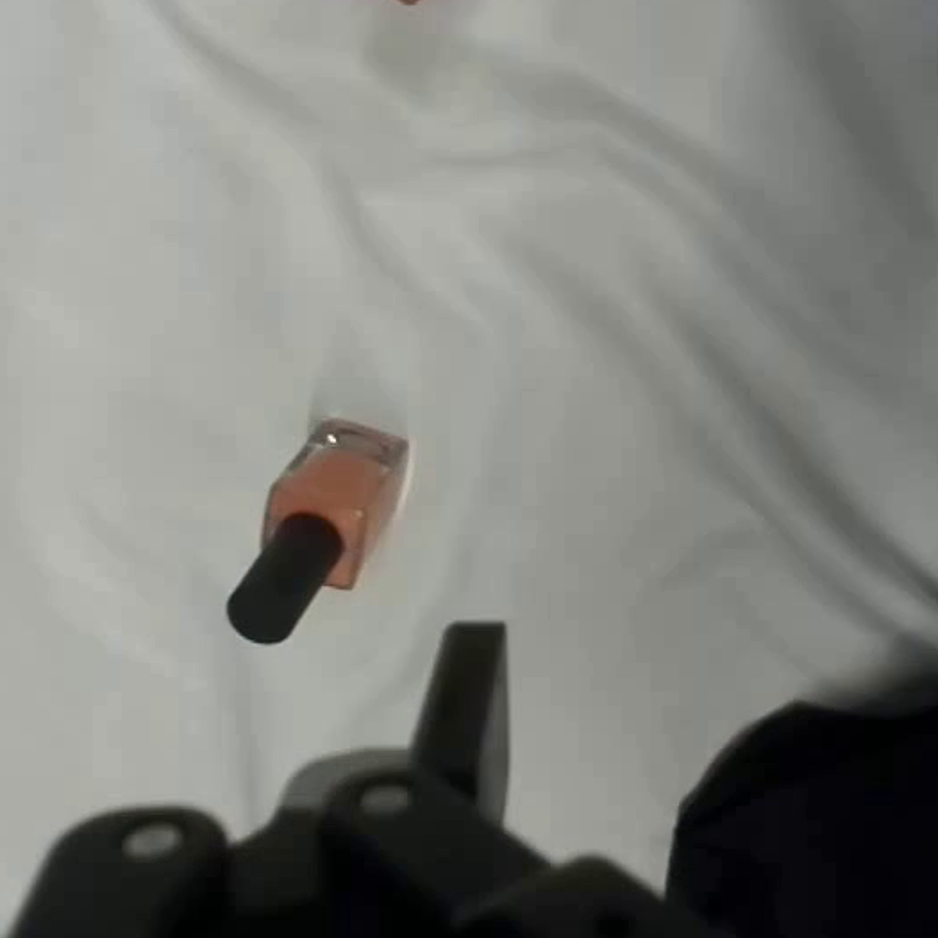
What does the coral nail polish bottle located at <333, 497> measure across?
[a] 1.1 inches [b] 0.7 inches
a
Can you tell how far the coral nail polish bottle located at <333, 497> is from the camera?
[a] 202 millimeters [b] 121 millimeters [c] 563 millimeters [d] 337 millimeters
d
